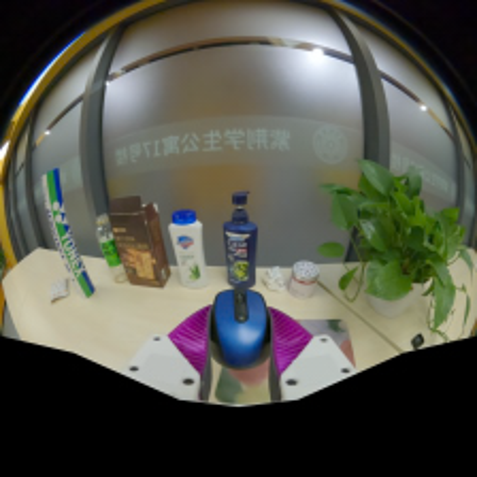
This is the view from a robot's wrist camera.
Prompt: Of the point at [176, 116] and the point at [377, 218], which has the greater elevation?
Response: point at [176, 116]

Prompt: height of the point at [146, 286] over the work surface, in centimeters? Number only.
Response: 0.0

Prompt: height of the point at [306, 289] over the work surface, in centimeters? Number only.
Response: 3.3

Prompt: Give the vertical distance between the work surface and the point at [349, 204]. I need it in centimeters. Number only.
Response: 23.8

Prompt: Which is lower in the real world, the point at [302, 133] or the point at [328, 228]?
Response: point at [328, 228]

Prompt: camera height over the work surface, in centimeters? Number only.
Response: 33.3

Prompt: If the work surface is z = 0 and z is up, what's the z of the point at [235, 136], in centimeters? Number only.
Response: 37.5

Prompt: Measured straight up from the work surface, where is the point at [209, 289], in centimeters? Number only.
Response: 0.0

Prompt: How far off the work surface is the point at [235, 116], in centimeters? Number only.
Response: 43.9

